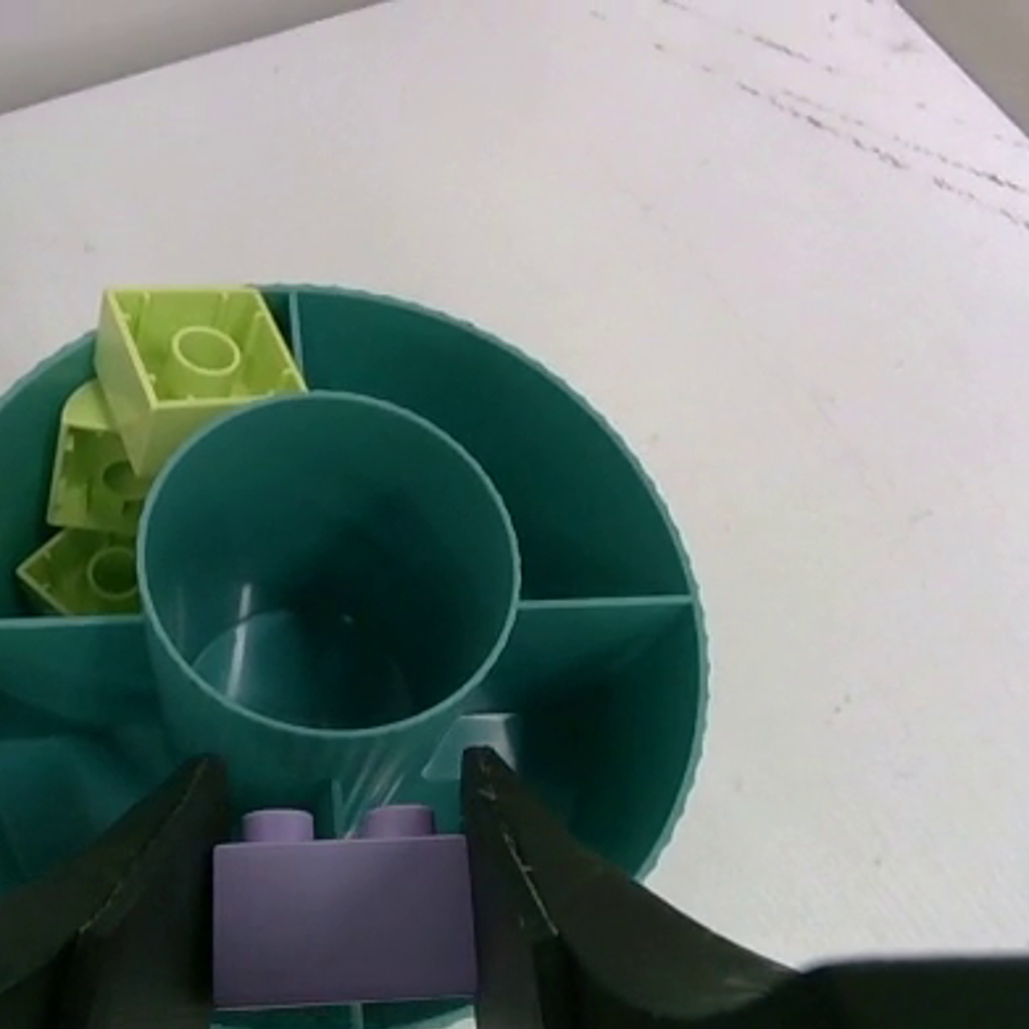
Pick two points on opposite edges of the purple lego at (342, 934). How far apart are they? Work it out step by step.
Physical size ≈ 1.9 cm
Edges: (338, 840), (346, 1003)
Apparent size = sqrt((346 - 338)^2 + (1003 - 840)^2) = 163 px
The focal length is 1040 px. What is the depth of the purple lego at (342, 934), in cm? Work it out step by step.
Distance from the camera = focal length * physical size / apparent size = 1040 * 1.9 / 163 = 12.1 cm
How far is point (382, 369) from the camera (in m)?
0.228
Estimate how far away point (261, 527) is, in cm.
20.8
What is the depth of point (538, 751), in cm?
24.5
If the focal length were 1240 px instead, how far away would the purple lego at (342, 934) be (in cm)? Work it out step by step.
Distance from the camera = focal length * physical size / apparent size = 1240 * 1.9 / 163 = 14.5 cm
